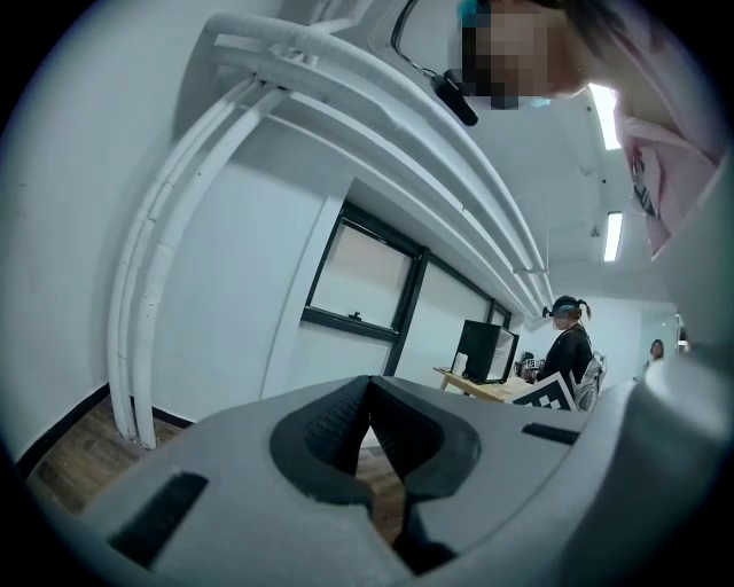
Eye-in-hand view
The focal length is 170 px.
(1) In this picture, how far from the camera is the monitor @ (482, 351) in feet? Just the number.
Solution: 4.0
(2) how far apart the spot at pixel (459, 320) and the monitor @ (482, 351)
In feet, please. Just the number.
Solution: 2.7
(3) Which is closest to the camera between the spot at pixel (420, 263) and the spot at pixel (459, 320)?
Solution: spot at pixel (420, 263)
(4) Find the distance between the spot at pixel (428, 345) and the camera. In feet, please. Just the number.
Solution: 5.7
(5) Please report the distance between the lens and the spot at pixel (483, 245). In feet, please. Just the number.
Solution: 5.2
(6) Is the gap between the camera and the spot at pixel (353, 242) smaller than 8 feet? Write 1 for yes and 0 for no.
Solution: 1
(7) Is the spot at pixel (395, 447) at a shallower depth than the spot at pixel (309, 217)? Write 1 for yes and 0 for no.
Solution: 1
